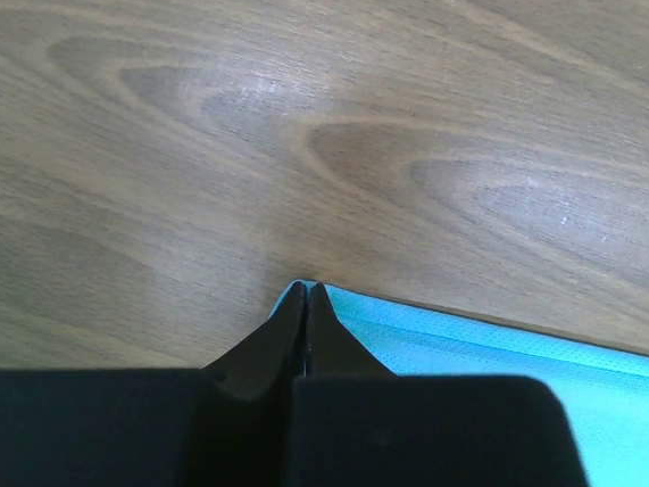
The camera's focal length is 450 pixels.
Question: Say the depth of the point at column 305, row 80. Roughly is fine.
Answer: around 14 centimeters

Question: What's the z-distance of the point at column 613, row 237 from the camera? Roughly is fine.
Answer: around 15 centimeters

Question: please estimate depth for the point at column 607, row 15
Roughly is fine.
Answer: around 13 centimeters

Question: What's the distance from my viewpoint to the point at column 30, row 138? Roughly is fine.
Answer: around 15 centimeters

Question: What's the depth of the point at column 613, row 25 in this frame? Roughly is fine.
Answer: around 13 centimeters

